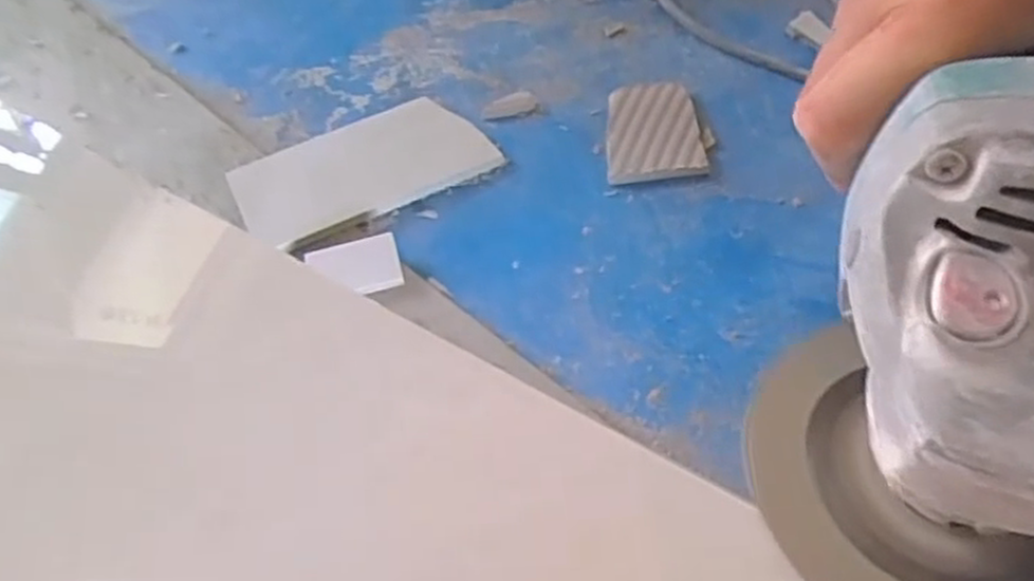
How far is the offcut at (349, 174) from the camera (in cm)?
51.1
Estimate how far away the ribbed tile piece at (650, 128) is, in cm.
51.8
